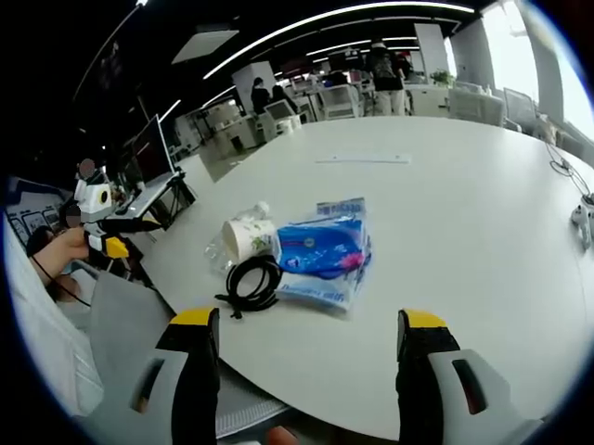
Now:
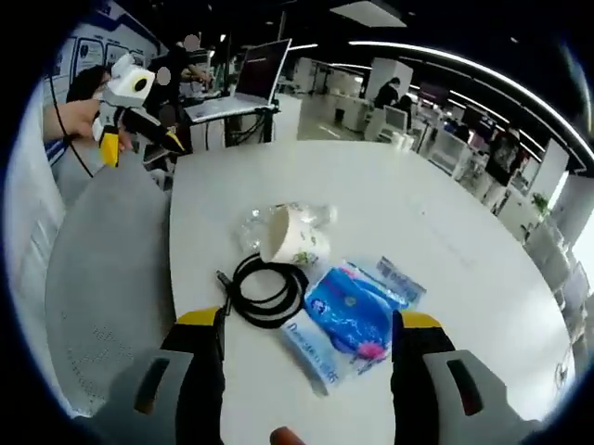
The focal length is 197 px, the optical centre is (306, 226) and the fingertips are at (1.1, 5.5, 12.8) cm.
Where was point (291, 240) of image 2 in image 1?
[241, 235]
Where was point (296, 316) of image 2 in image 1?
[282, 279]
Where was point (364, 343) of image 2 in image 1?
[343, 259]
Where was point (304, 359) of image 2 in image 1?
[308, 298]
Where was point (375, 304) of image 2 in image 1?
[328, 230]
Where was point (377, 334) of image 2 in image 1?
[347, 247]
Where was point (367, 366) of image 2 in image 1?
[359, 273]
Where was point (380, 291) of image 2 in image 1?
[329, 222]
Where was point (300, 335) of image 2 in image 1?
[294, 287]
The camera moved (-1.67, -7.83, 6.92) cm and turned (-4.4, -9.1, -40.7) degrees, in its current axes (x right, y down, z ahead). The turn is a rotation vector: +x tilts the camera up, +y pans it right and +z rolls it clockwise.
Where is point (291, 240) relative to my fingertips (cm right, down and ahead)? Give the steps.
Same point in image 1: (241, 235)
Lens distortion: small
Without the rotation = (241, 235) rotated by (4.4, 9.1, 40.7) degrees = (286, 188)
Disparity in y = 188 - 240 = -52 px
Pixels from centre = 188 - 226 = -38 px
Depth = (focal length * move down - pixels from centre * move ahead) / disparity = (197 * (-7.83) - (-38) * 6.92) / (-52) = (-1542.51 - (-262.96)) / (-52) = -1279.55 / (-52) = 24.6 cm
Right of the camera = (x - centre x) * depth / focal length = (291 - 306) * 24.6 / 197 = -1.9 cm
Down from the camera = (y - centre y) * depth / focal length = (240 - 226) * 24.6 / 197 = 1.7 cm
From the fingertips = (right, down, depth) - fingertips = (-1.9, 1.7, 24.6) - (1.1, 5.5, 12.8) = (-3.0, -3.8, 11.8) cm
Would the fingertips close on that exact spot? no
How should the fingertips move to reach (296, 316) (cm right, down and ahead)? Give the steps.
Same point in image 1: (282, 279)
Lens distortion: too large to triangulate
Depth by eye: about 22.0 cm
Right of the camera: about -1.2 cm
Down from the camera: about 11.0 cm
From the fingertips = (right, down, depth) - fingertips = (-1.2, 11.0, 22.0) - (1.1, 5.5, 12.8) = (-2.3, 5.5, 9.2) cm
Would the fingertips close on that exact spot? no
